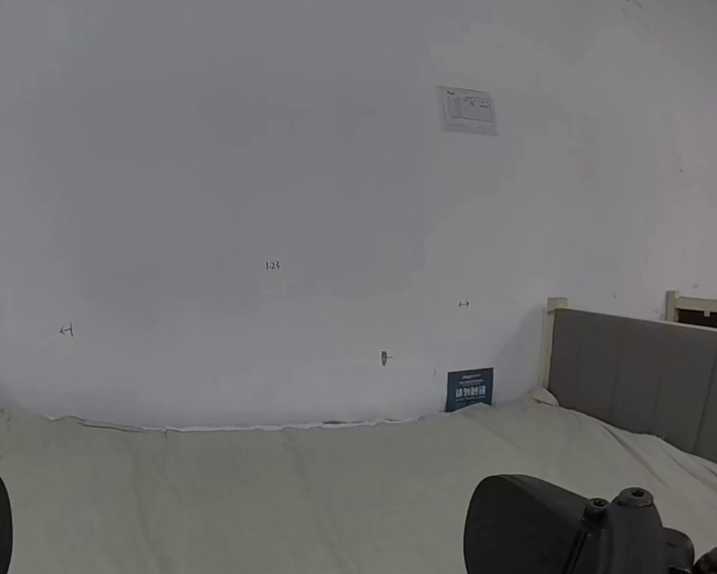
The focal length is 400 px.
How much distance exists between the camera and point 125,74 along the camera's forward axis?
1.01m

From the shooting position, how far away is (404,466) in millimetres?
884

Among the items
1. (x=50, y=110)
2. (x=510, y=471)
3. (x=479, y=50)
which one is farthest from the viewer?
(x=479, y=50)

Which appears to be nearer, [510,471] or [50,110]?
[510,471]

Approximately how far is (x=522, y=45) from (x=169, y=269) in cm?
154.3

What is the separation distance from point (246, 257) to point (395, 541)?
0.84 m

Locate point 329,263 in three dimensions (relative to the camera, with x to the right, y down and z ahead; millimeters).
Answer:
(-85, -68, 1203)

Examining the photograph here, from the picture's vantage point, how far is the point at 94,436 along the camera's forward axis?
2.764ft

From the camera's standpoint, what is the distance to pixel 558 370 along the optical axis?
126.0cm

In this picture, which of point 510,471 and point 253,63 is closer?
point 510,471

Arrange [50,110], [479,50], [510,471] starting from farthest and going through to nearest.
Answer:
[479,50]
[50,110]
[510,471]

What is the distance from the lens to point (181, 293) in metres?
1.09

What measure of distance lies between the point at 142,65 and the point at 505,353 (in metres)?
1.53

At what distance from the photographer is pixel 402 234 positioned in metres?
1.26

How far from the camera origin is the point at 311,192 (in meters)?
1.18

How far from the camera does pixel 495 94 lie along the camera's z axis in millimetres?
1337

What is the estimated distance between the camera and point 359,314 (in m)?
1.23

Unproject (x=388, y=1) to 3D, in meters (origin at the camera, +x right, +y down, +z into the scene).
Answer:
(0.170, -0.994, 1.220)

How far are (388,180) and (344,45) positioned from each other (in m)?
0.47

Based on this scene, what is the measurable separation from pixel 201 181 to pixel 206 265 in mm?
249

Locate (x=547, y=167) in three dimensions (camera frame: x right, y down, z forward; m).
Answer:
(0.727, -0.424, 1.401)

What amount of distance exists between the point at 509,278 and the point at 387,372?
1.730ft

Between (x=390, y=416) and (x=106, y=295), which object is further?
(x=390, y=416)
